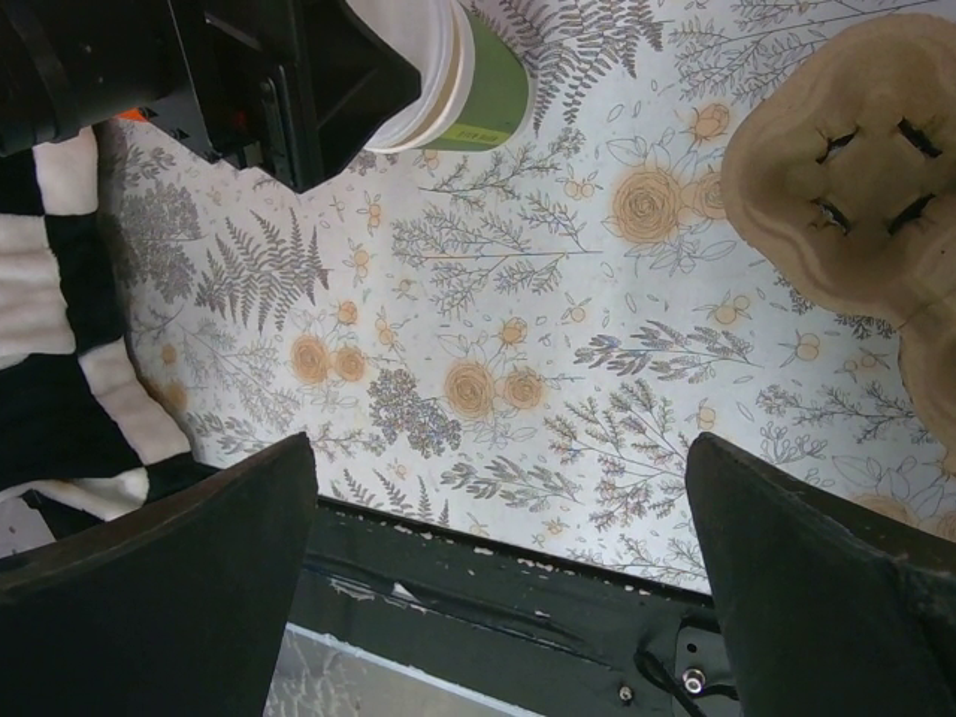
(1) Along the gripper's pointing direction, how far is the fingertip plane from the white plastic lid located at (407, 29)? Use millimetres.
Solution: Roughly 225 mm.
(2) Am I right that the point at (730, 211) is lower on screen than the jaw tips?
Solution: No.
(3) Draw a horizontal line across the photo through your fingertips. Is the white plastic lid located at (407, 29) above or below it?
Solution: The white plastic lid located at (407, 29) appears above the fingertips in the photo.
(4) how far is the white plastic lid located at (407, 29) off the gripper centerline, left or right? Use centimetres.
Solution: Roughly 4 cm left for the white plastic lid located at (407, 29).
